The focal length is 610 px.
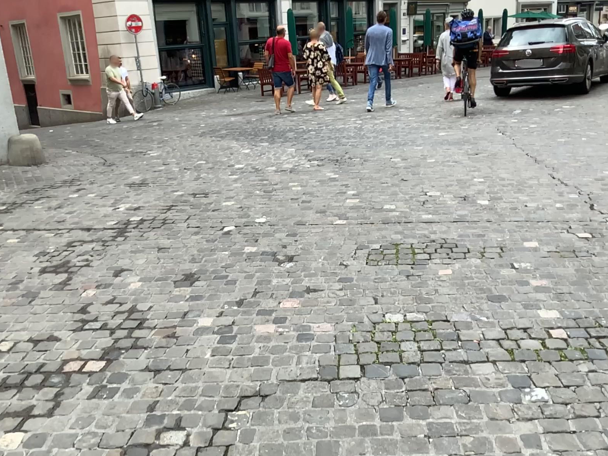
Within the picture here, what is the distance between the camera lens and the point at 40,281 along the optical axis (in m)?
4.00

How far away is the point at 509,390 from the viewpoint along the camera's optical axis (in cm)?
247

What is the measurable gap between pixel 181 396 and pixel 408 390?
96 centimetres

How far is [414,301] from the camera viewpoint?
10.9 ft

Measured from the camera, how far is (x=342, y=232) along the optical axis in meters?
4.51

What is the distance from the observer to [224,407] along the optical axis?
2.51m

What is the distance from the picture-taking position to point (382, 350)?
286 centimetres

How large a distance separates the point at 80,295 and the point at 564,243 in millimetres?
3084

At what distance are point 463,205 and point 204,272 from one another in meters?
2.23

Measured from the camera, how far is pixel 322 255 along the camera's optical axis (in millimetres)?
4086

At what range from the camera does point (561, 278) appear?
3465 mm

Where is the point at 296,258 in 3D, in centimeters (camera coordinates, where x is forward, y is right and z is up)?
(407, -5, -20)

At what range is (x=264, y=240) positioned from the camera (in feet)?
14.6

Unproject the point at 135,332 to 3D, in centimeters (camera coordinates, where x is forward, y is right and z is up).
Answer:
(321, -89, -55)

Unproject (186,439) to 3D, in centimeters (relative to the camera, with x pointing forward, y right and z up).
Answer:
(233, -45, -80)

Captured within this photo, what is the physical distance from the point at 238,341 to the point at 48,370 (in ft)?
2.97
